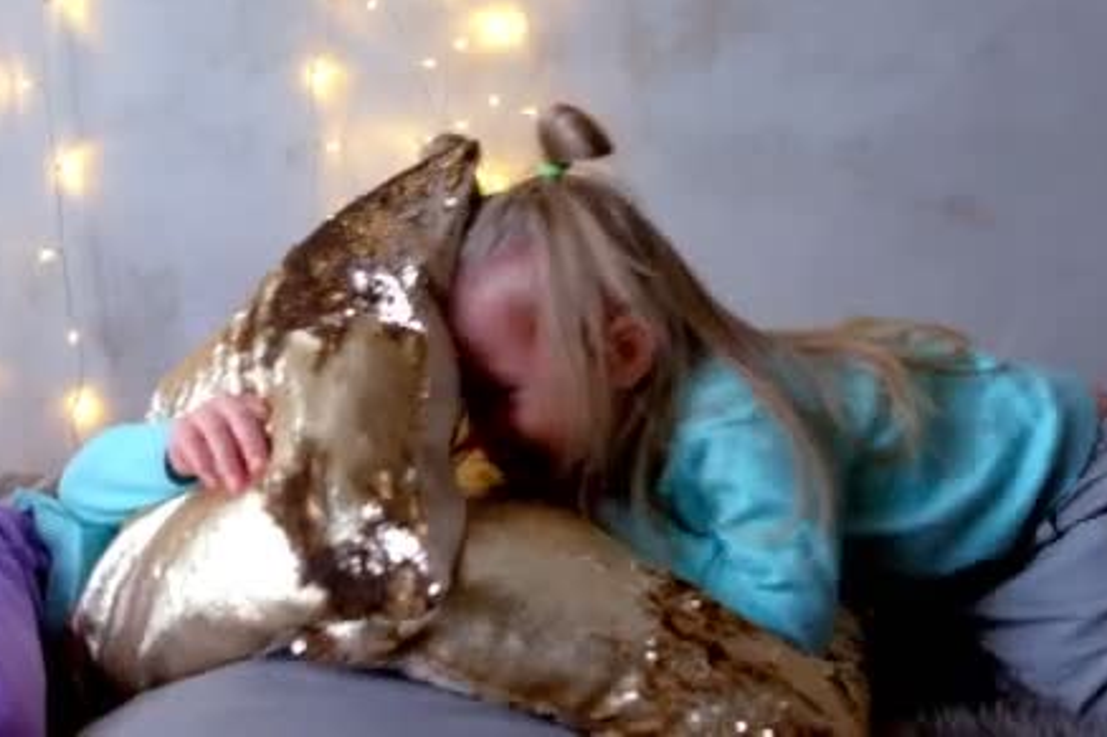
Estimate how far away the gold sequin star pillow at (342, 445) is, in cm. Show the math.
Endpoints: (447, 133), (261, 655)
Physical span ≈ 35.5 cm
Span in the image = √((447 − 261)² + (655 − 133)²) = 554 px
Focal length ≈ 1660 px
Distance from the camera = focal length × physical span ÷ span in the image = 1660 × 35.5 ÷ 554 = 106.4 cm
